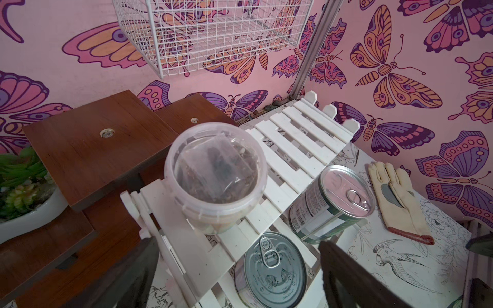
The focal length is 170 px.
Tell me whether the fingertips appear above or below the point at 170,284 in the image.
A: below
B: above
B

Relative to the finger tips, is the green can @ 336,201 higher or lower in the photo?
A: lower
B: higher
B

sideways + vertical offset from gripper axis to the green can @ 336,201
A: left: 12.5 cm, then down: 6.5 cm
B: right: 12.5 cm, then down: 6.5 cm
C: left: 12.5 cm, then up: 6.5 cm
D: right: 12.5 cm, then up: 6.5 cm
B

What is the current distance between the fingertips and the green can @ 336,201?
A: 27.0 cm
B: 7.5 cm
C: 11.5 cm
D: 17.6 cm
D

